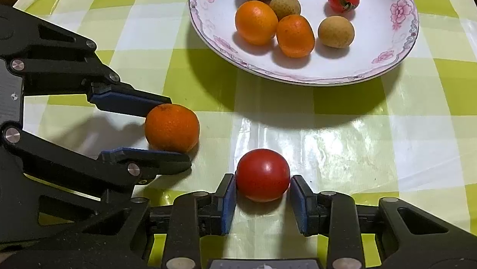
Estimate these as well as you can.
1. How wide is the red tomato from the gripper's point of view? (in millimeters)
29 mm wide.
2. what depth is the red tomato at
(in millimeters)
Estimated at 136 mm.
